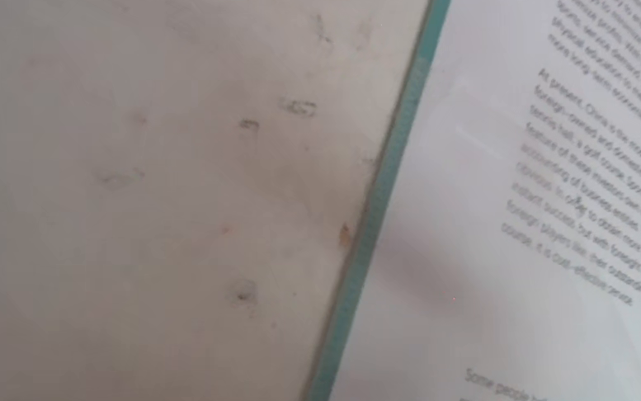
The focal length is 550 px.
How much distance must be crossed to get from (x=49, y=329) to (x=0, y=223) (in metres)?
0.017

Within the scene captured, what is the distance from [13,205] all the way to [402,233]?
0.071 m

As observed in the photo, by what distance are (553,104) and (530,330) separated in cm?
6.0

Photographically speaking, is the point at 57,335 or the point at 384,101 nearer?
the point at 57,335

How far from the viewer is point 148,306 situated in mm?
104

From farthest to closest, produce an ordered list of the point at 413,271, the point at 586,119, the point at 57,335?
the point at 586,119, the point at 413,271, the point at 57,335

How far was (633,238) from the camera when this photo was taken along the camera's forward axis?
0.507 ft

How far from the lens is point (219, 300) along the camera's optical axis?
0.108m

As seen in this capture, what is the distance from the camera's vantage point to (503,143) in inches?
5.52

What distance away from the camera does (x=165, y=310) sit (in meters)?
0.105

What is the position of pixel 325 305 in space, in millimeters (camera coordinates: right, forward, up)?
(2, 115, -21)

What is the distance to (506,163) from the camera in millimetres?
140

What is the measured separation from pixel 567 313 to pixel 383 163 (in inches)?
2.57

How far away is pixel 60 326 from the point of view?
9.9cm

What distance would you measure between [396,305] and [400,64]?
52 millimetres

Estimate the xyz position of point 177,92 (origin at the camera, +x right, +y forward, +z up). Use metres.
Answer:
(-0.024, 0.112, 0.017)

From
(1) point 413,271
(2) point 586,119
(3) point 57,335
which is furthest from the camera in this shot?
(2) point 586,119

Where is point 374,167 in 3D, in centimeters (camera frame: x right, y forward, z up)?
(1.3, 12.5, 0.6)

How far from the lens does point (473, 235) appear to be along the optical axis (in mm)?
132

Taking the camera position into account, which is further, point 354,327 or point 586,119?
point 586,119

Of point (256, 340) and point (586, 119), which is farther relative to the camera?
point (586, 119)

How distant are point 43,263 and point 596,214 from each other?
0.134 m

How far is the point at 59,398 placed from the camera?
9.6 centimetres
